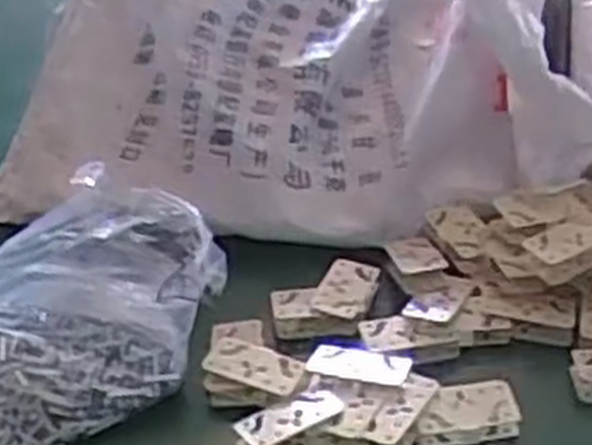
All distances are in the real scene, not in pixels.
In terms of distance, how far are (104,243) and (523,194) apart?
37.2cm

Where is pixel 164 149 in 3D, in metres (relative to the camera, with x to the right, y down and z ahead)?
(-0.127, -0.071, 1.010)

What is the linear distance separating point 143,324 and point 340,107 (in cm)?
33.4

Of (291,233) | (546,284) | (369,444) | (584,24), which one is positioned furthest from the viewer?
(584,24)

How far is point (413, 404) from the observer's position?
0.79 metres

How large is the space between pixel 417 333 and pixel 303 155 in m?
0.23

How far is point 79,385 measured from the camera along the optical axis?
82.0cm

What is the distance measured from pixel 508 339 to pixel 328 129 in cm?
28.7

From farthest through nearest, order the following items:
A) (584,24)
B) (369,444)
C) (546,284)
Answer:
(584,24) → (546,284) → (369,444)

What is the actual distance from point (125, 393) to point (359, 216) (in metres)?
0.29

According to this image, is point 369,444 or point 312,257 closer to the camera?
point 369,444

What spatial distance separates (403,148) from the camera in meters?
1.00

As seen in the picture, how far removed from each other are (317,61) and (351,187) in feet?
0.50

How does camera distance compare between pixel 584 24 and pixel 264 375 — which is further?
pixel 584 24

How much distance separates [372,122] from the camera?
104.6cm

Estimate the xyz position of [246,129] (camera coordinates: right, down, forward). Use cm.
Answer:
(-4.8, -9.0, 101.3)

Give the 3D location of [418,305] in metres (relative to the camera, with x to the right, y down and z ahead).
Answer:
(0.106, 0.071, 0.896)

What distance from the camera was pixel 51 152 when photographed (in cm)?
107.1

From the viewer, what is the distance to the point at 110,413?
0.82m

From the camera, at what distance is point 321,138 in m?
1.03

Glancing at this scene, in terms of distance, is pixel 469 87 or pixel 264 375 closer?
pixel 264 375

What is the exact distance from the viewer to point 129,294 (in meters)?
0.87

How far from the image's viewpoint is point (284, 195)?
0.99m
